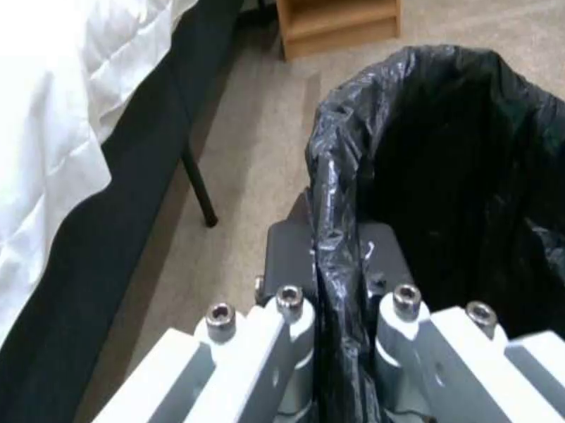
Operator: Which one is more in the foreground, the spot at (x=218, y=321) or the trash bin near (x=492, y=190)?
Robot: spot at (x=218, y=321)
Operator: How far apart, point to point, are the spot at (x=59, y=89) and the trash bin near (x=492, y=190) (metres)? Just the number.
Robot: 0.317
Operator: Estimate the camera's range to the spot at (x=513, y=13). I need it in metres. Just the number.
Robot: 1.046
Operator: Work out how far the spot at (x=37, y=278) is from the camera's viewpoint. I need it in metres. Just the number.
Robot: 0.281
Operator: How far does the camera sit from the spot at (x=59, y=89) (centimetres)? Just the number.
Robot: 27.8
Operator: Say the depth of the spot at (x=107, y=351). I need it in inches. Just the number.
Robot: 25.7
